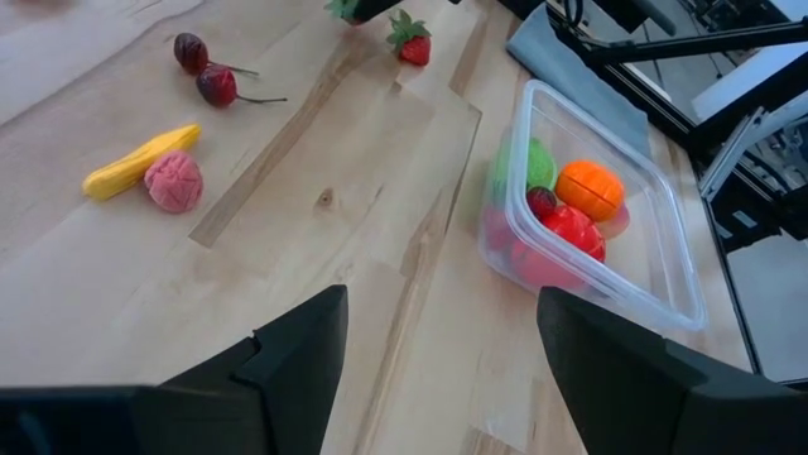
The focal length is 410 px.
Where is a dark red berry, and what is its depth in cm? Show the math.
Pixel: (190, 46)
Edge pixels: (179, 61), (203, 42)
Span in the image = sqrt((203 - 179)^2 + (61 - 42)^2) = 31 px
Real span: about 1.8 cm
Depth = focal length * real span / span in the image = 410 * 1.8 / 31 = 23.8 cm
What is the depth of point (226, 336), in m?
0.19
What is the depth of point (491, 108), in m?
0.41
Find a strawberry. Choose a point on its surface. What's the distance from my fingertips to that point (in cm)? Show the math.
Where the fingertips would meet: at (445, 303), depth: about 11.0 cm
Strawberry: at (410, 39), depth: about 35.7 cm
Forward = object depth - fingertip depth = 35.7 - 11.0 = 24.7 cm
Right of the fingertips: about -0.7 cm
Down from the fingertips: about -18.7 cm
Straight-line distance = sqrt(forward^2 + right^2 + down^2) = sqrt(24.7^2 + (-0.7)^2 + (-18.7)^2) = 31.0 cm
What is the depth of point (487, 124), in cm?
39.4
